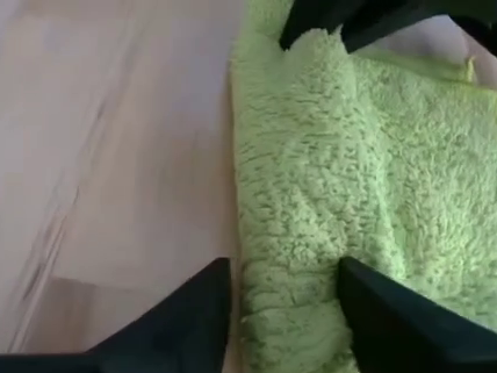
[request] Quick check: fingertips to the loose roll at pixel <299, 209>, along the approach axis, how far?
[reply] 1.1 cm
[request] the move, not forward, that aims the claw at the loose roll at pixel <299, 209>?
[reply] 0.4 cm right / 1.6 cm up
